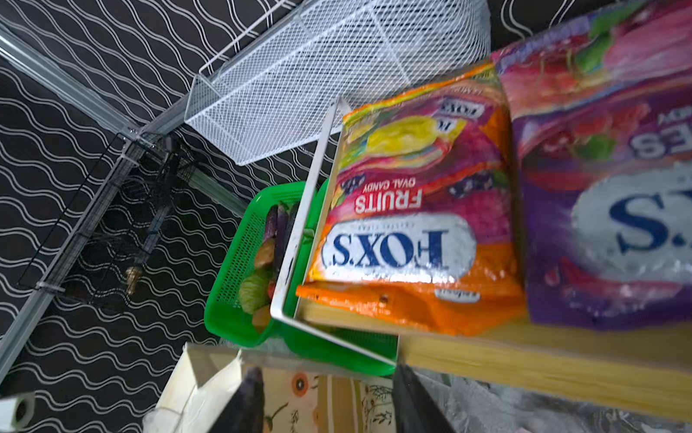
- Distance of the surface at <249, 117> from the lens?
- 14.9 in
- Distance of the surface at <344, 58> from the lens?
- 11.0 in
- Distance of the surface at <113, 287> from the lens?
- 24.8 in
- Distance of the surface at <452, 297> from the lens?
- 6.0 in
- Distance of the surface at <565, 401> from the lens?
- 14.5 in
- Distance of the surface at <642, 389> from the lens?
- 9.1 in
